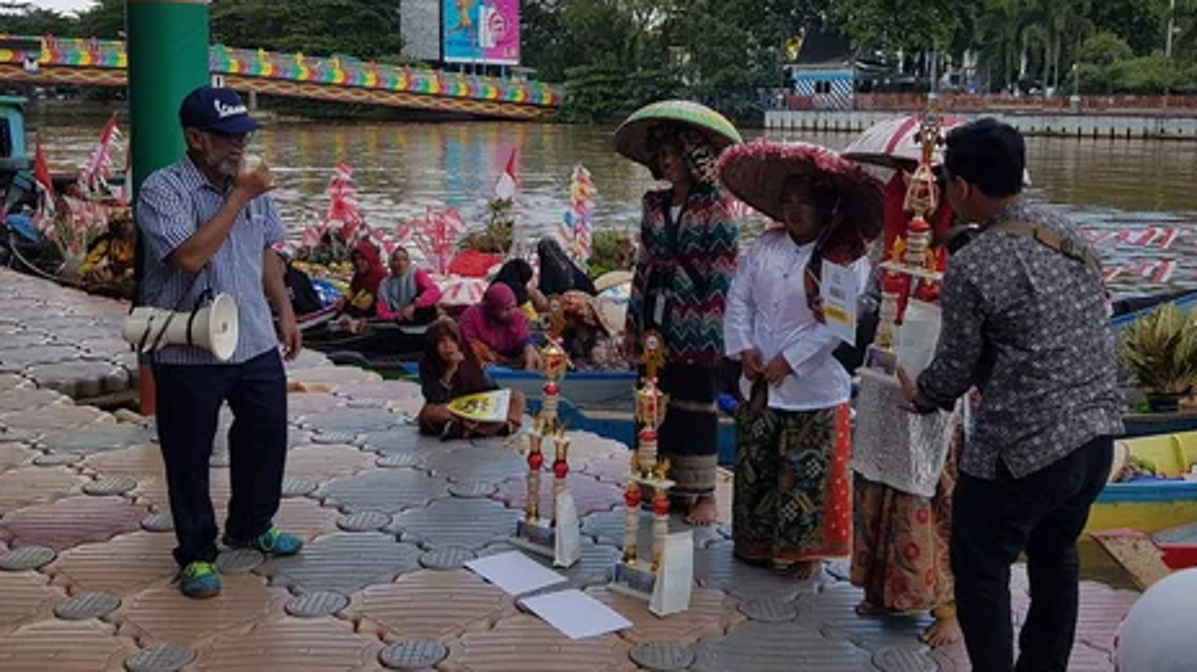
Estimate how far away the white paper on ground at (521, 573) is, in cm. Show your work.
Edges: (465, 564), (565, 579)
Real span ≈ 32.8 cm
Span in pixels = √((565 - 465)² + (579 - 564)²) = 101 px
Focal length ≈ 1150 px
Distance = focal length · real span / span in pixels = 1150 · 32.8 / 101 = 373.5 cm
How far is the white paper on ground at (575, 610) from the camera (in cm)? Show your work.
Edges: (519, 601), (631, 626)
Real span ≈ 34.5 cm
Span in pixels = √((631 - 519)² + (626 - 601)²) = 115 px
Distance = focal length · real span / span in pixels = 1150 · 34.5 / 115 = 345.0 cm
